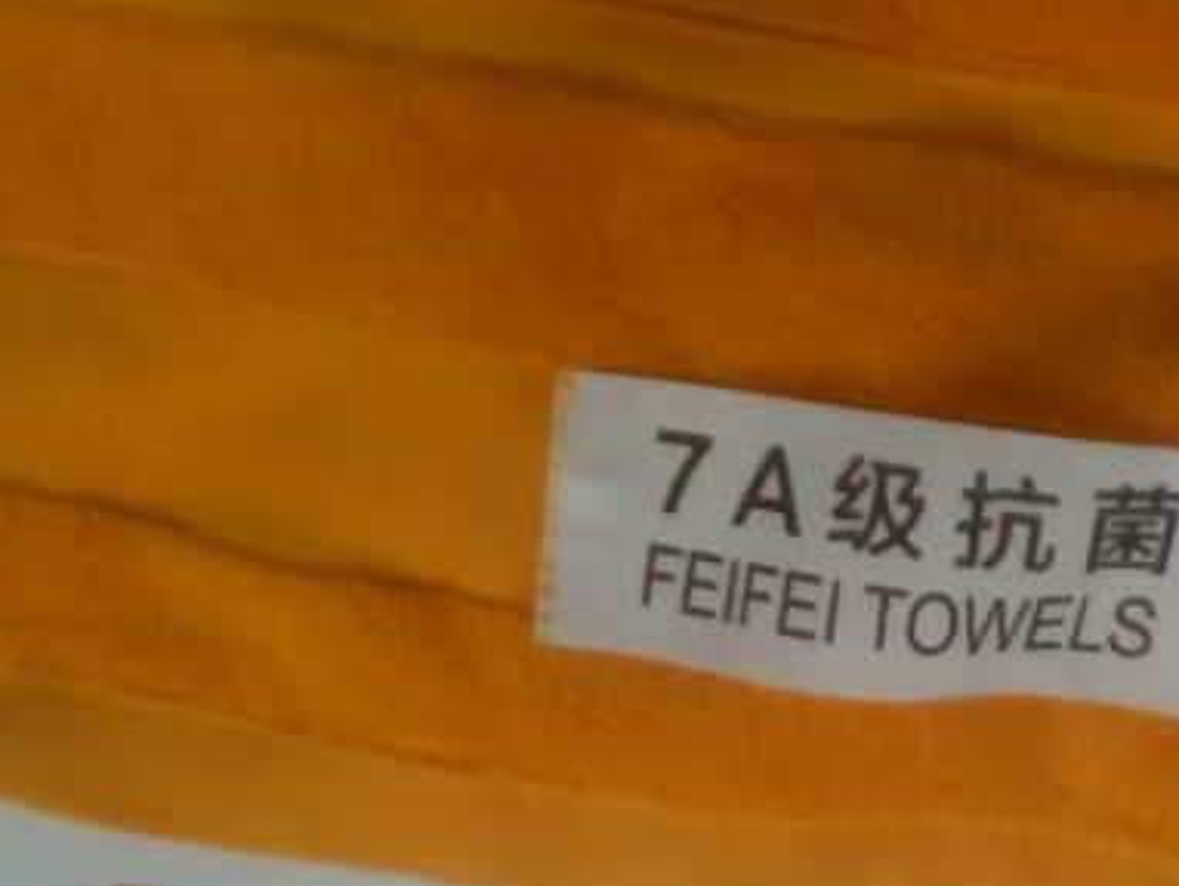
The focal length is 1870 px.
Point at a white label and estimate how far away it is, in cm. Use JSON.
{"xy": [800, 547], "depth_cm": 19.9}
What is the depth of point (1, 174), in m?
0.206
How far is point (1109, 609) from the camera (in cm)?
20.0
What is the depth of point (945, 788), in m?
0.209
